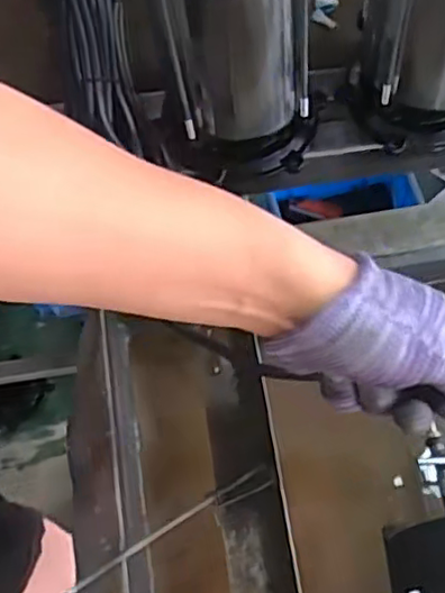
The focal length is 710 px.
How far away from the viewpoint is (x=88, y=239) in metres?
0.315

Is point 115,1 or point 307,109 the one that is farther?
point 115,1

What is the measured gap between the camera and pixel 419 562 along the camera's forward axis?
447 millimetres

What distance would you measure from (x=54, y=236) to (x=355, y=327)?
145 mm

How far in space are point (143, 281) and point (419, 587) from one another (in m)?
0.267

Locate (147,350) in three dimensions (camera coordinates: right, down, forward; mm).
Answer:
(-75, 55, 745)

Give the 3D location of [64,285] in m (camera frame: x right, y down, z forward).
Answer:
(-0.071, -0.005, 0.332)

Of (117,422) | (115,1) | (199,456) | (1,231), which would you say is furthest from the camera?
(199,456)

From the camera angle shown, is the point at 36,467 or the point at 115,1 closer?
the point at 115,1

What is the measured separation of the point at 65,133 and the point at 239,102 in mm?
308

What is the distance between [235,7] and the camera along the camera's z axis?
0.523 m

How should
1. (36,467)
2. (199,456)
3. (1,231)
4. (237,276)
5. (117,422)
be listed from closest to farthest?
(1,231) < (237,276) < (117,422) < (199,456) < (36,467)

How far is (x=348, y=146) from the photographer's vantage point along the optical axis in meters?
0.644

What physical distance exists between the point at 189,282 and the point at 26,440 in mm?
1151

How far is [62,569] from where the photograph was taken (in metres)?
1.025

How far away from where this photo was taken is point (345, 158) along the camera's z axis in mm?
644

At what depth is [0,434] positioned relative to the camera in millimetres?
1401

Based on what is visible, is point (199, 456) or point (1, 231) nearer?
point (1, 231)

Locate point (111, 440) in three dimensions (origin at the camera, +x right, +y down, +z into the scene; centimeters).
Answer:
(-8.3, 10.9, 56.0)

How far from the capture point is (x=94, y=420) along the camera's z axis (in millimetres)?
558

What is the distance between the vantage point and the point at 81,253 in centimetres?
31.8

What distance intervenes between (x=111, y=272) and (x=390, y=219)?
1.141 ft

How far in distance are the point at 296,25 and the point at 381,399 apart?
0.912 ft
